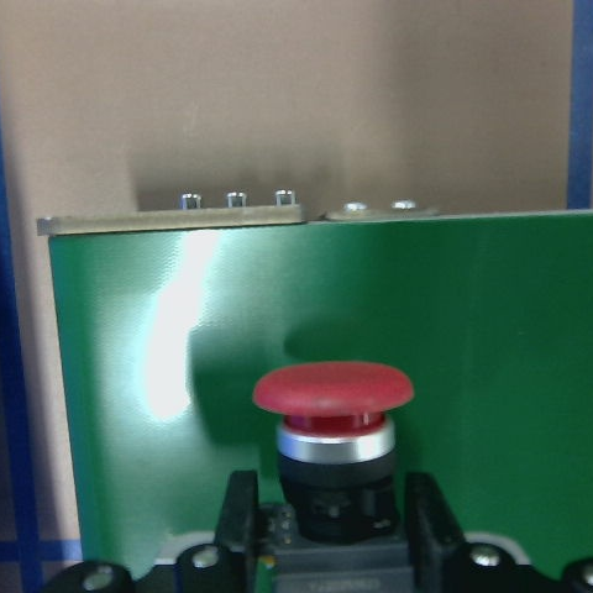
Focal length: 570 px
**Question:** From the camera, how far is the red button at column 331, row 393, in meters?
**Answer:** ~0.136 meters

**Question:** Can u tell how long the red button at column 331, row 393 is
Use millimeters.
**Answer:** ~40 millimeters

